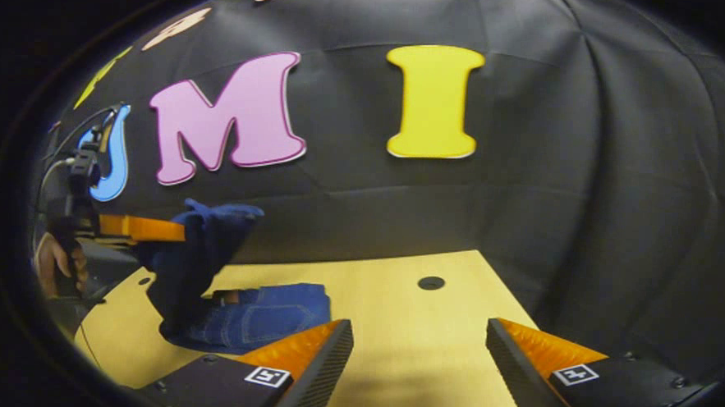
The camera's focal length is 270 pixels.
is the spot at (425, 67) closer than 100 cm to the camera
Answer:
yep
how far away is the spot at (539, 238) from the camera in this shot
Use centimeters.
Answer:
50.4 cm
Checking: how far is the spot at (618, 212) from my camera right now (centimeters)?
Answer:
34.3 cm
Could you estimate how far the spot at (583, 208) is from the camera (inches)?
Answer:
16.8 in
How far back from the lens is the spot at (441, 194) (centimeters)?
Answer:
53.1 cm
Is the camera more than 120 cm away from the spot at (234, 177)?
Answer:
nope
